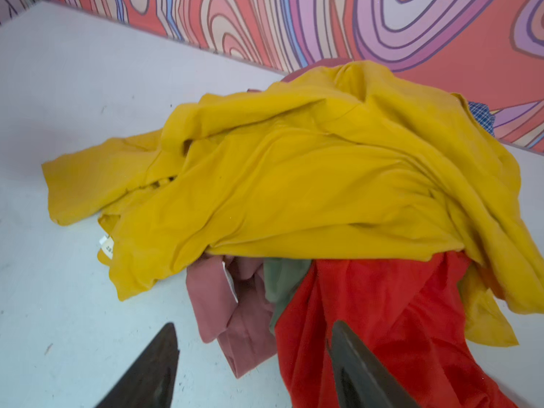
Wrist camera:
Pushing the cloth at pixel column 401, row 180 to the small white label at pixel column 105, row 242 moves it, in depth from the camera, farther
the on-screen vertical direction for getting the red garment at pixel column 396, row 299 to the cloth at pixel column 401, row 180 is up
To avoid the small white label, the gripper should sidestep right.
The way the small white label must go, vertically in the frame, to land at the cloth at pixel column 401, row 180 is up.
